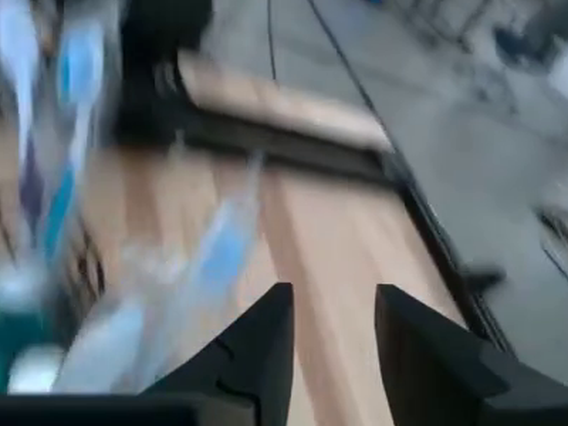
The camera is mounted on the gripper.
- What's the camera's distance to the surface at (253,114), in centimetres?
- Approximately 54.7 cm.
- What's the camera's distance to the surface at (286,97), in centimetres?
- Approximately 64.2 cm.
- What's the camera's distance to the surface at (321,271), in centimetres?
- Approximately 44.7 cm.
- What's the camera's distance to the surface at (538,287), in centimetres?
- Approximately 239.2 cm.
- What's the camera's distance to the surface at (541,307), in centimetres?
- Approximately 227.7 cm.
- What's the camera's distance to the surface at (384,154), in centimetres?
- Approximately 62.5 cm.
